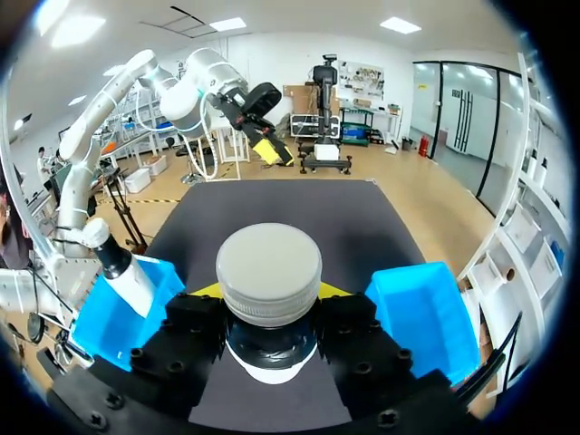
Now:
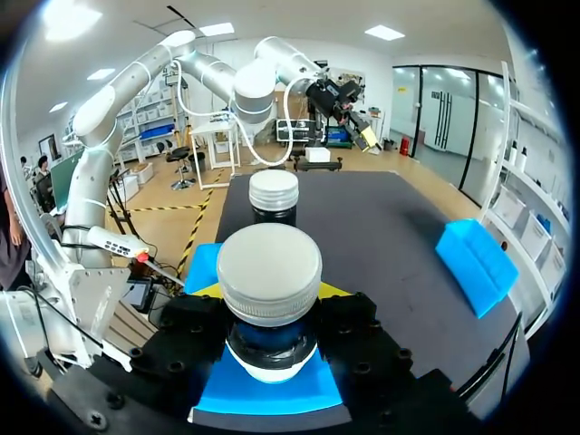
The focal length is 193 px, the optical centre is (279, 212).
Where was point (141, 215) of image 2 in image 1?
[147, 207]
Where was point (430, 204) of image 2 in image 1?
[401, 224]
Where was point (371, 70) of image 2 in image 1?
[390, 65]
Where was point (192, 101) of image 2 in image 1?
hidden
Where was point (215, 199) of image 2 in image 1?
hidden
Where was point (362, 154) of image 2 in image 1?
[379, 153]
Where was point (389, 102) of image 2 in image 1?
[409, 100]
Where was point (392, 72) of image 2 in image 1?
[413, 68]
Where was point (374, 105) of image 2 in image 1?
[393, 102]
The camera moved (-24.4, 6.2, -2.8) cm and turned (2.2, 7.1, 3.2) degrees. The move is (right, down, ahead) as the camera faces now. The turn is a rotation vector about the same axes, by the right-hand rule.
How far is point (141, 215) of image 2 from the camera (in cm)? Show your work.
Match in image 1: (147, 207)
Lens distortion: too large to triangulate
Estimated depth: about 172.8 cm
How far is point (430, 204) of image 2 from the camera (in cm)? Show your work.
Match in image 1: (401, 224)
Lens distortion: too large to triangulate
Estimated depth: about 50.4 cm
